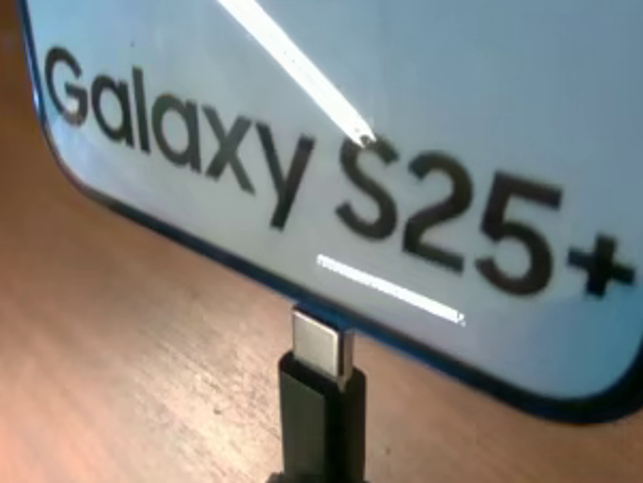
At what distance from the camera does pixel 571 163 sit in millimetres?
42

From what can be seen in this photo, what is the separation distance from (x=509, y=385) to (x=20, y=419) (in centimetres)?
66.2

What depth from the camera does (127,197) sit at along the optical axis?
0.255 feet

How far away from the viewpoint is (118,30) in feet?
0.224

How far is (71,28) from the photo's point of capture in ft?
0.243

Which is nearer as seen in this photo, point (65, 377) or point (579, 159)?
point (579, 159)

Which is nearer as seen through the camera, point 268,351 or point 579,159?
point 579,159

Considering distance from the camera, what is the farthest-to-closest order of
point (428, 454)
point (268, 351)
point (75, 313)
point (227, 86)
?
1. point (75, 313)
2. point (268, 351)
3. point (428, 454)
4. point (227, 86)

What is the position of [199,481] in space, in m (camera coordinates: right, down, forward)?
(-0.084, 0.167, 0.478)

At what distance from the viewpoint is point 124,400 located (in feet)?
1.759

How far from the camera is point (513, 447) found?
13.45 inches

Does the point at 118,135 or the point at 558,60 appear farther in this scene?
the point at 118,135

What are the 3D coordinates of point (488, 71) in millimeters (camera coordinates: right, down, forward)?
(11, -11, 44)

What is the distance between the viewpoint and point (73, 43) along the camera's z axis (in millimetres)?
75

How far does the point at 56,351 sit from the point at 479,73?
0.611 meters

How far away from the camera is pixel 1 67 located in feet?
2.266

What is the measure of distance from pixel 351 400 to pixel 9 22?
71.3 centimetres

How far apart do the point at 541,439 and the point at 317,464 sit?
275 millimetres

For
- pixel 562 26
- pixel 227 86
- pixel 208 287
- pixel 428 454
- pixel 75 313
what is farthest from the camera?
pixel 75 313

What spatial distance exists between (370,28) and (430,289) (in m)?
0.019

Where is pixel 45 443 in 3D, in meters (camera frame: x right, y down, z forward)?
(-0.239, 0.176, 0.601)

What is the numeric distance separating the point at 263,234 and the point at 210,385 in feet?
1.418

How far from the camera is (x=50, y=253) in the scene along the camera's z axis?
2.016ft
